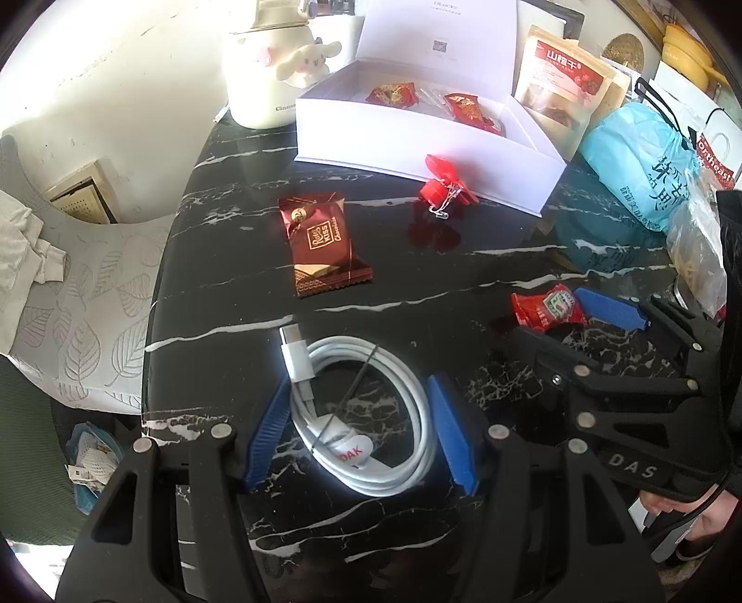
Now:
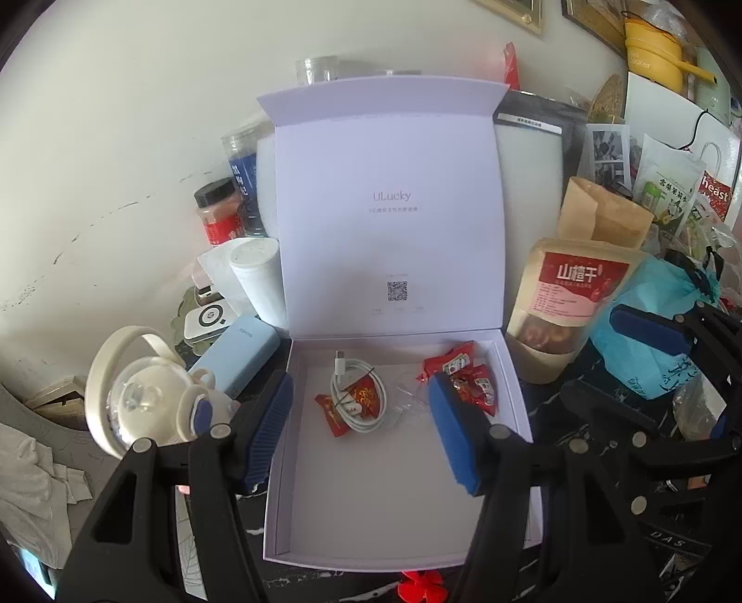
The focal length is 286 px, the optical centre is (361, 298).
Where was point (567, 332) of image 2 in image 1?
[560, 103]
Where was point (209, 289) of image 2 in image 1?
hidden
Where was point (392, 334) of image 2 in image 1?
[431, 69]
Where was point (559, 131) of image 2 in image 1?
[564, 22]
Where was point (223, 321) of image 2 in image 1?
hidden
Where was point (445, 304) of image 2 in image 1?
[471, 63]
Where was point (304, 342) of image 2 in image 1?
[365, 62]
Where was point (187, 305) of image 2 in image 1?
hidden
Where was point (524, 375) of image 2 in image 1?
hidden
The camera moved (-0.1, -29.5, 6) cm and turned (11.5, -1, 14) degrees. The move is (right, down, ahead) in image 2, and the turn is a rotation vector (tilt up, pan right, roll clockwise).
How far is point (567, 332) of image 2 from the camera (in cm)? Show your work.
In image 1: (560, 103)
Lens distortion: too large to triangulate
Depth by eye ≈ 22.9 cm
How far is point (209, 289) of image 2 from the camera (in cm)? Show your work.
In image 1: hidden, so can't triangulate
Depth by eye ≈ 39.4 cm
